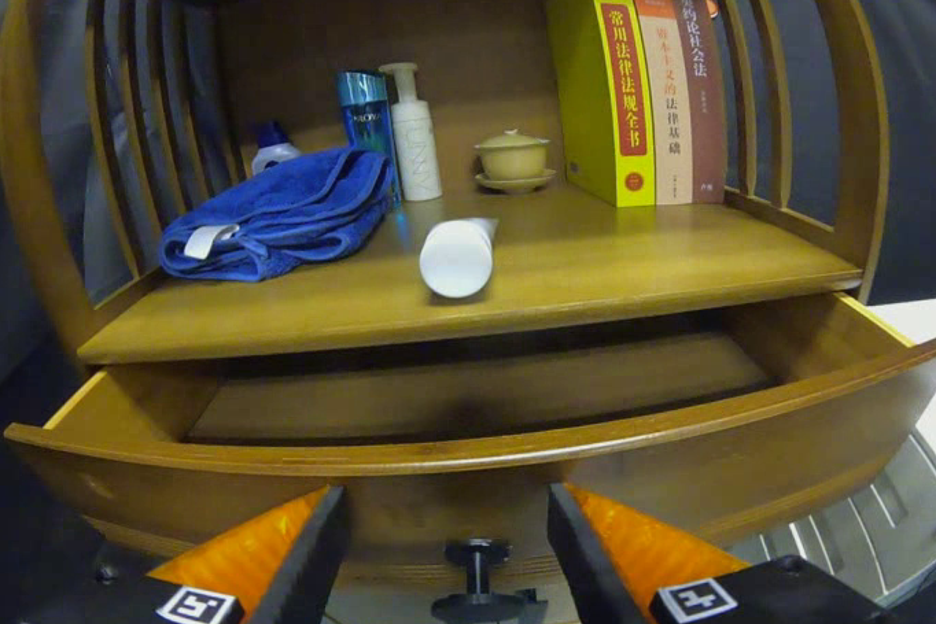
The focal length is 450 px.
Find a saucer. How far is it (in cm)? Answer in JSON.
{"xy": [513, 185], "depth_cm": 48.2}
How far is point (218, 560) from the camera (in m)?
0.09
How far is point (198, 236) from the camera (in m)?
0.31
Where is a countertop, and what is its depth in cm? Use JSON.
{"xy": [629, 272], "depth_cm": 24.9}
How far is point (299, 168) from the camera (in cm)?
38.3
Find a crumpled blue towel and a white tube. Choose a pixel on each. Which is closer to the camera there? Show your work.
Crumpled blue towel: pixel (286, 217), depth ≈ 31.9 cm
White tube: pixel (459, 255), depth ≈ 22.5 cm
Comparison: 22.5 < 31.9
Answer: white tube
